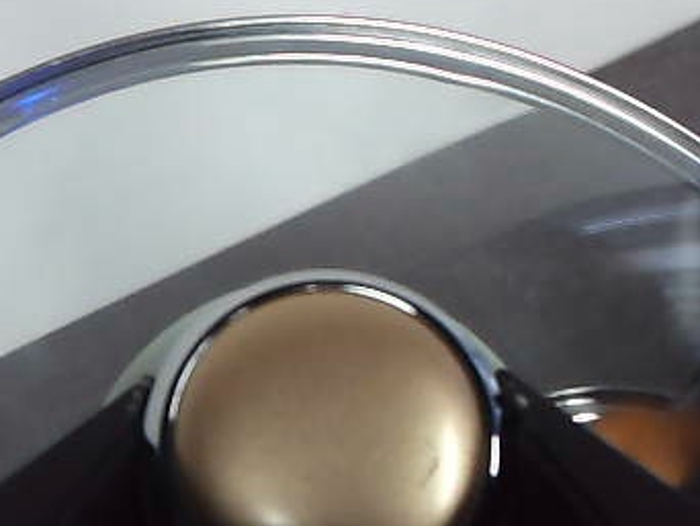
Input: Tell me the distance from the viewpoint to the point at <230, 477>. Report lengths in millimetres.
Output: ~105mm
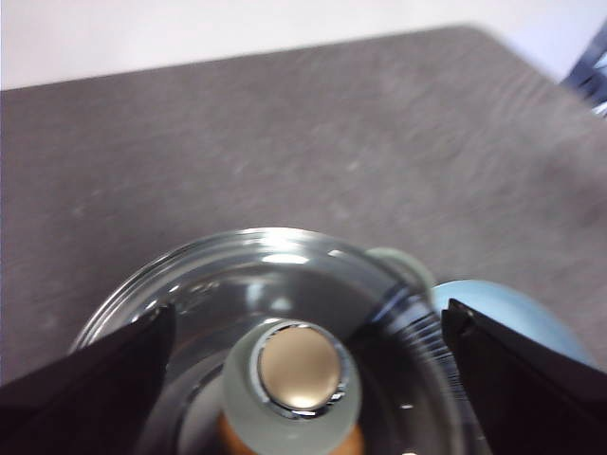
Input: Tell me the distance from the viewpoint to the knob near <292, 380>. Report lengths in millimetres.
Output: ~200mm
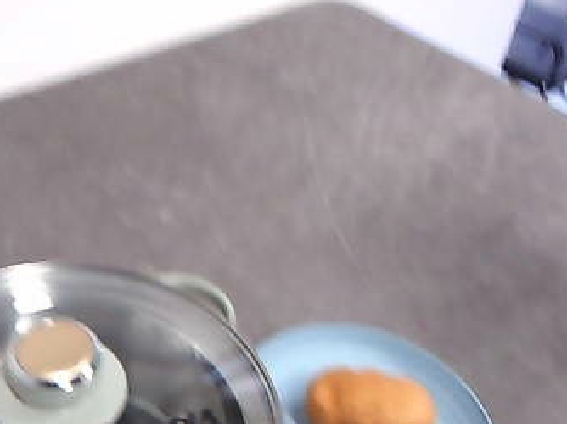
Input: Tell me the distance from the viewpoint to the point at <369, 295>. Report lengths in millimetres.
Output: ~709mm
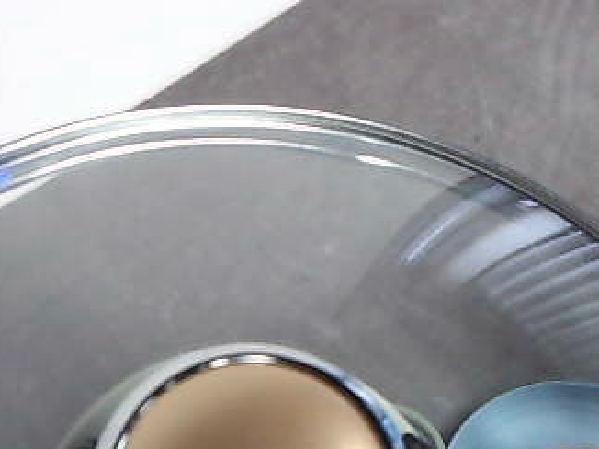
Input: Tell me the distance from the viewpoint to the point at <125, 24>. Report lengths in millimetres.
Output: ~815mm
